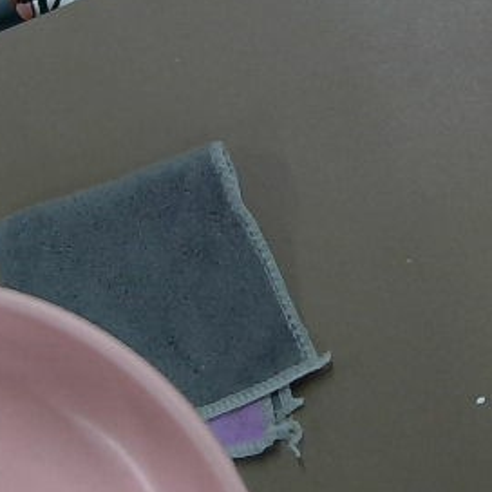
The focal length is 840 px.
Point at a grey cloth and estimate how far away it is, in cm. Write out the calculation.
Position in the image: (158, 254)
Edges: (100, 186), (213, 415)
Size in pixels = sqrt((213 - 100)^2 + (415 - 186)^2) = 255 px
Physical size ≈ 11.1 cm
Depth = focal length * physical size / size in pixels = 840 * 11.1 / 255 = 36.6 cm
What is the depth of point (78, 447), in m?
0.188
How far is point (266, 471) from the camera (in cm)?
34.6
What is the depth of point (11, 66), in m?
0.411
